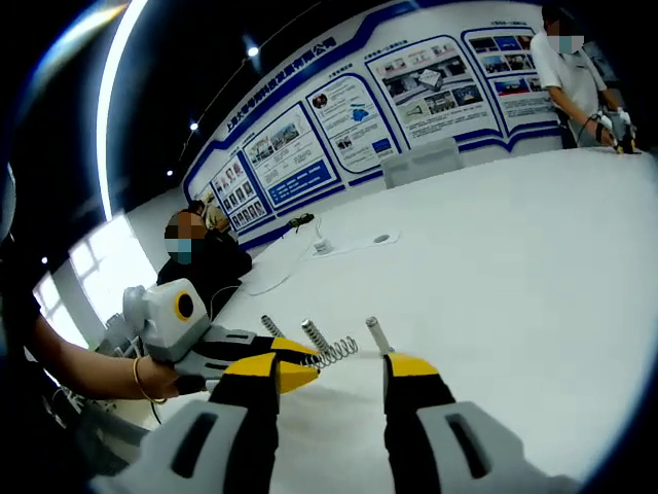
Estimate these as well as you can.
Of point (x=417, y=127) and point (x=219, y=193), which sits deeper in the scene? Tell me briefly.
Point (x=219, y=193), by depth.
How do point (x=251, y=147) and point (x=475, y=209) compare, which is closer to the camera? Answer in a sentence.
The nearer one is point (x=475, y=209).
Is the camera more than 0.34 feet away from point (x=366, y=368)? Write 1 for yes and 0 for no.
1
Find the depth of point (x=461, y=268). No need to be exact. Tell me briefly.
Estimated at 1 foot.
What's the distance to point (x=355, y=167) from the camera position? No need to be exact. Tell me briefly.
Depth: 7 feet.
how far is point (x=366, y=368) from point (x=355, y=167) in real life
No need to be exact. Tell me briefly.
Close to 7 feet.
